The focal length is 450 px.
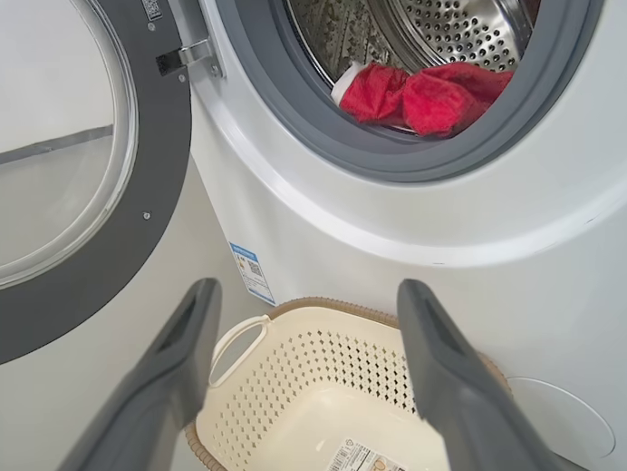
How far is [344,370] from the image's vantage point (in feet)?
1.815

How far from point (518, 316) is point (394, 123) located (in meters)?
0.207

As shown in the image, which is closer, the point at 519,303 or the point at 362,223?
the point at 519,303

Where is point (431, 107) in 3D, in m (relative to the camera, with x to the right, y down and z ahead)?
(0.105, -0.112, 0.388)

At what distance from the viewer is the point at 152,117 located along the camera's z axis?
17.07 inches

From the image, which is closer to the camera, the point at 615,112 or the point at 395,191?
the point at 615,112

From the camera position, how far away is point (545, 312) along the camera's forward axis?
342 mm

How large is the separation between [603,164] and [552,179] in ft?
0.112

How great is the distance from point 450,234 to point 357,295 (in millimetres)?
155

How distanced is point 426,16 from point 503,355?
0.438m

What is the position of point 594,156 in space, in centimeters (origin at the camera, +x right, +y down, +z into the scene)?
(17.0, -4.7, 26.8)

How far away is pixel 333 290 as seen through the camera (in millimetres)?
535

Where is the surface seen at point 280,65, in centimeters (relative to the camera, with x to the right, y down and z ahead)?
(-3.3, -17.2, 44.2)

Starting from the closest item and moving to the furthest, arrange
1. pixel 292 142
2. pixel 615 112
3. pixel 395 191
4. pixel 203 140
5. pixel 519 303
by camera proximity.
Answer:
1. pixel 615 112
2. pixel 519 303
3. pixel 395 191
4. pixel 292 142
5. pixel 203 140

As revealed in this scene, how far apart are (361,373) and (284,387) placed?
0.095m

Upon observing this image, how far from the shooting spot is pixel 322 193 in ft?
1.543

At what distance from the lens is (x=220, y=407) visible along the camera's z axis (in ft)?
1.531

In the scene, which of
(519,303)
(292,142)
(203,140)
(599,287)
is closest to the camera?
(599,287)

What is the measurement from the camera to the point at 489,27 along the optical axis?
57.3 centimetres

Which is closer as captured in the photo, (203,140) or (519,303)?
(519,303)

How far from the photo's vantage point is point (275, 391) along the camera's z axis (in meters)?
0.531

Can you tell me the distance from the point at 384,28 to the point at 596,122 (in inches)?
15.41

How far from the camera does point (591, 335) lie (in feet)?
1.067
